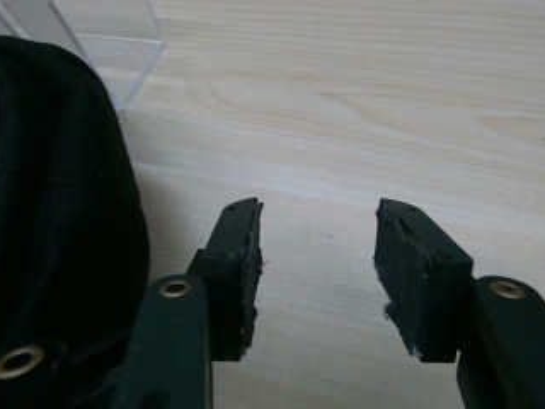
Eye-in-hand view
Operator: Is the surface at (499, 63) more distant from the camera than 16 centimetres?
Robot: yes
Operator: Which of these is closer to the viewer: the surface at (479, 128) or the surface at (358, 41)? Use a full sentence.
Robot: In this photo, of the surface at (479, 128) and the surface at (358, 41), the one closer to the camera is the surface at (479, 128).
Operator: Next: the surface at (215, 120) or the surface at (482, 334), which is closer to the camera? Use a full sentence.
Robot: Comparing the surface at (215, 120) and the surface at (482, 334), the smaller distance from the camera belongs to the surface at (482, 334).
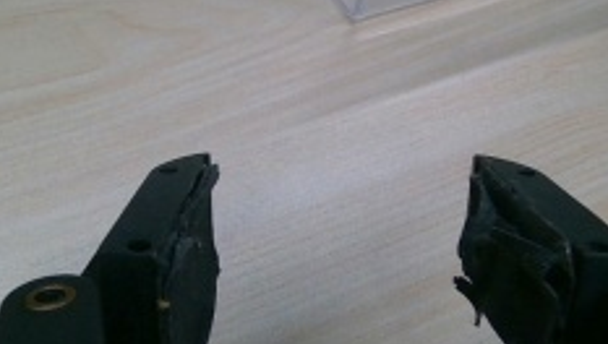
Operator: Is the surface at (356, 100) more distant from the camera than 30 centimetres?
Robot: no
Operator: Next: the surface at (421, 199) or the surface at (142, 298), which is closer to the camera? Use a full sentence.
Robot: Comparing the surface at (421, 199) and the surface at (142, 298), the smaller distance from the camera belongs to the surface at (142, 298).
